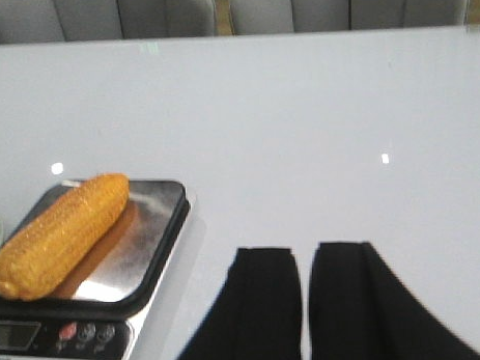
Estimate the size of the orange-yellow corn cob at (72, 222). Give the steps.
Actual size ≈ 12.9 cm
Endpoints: (1, 294), (121, 174)
Apparent size = √((121 - 1)² + (294 - 174)²) = 170 px
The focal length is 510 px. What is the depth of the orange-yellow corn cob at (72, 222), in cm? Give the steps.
Depth = focal length · actual size / apparent size = 510 · 12.9 / 170 = 38.7 cm
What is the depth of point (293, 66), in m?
0.750
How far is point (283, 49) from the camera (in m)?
0.811
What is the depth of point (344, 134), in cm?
58.6
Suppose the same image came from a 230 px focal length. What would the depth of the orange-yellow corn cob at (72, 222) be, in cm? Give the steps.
Depth = focal length · actual size / apparent size = 230 · 12.9 / 170 = 17.5 cm
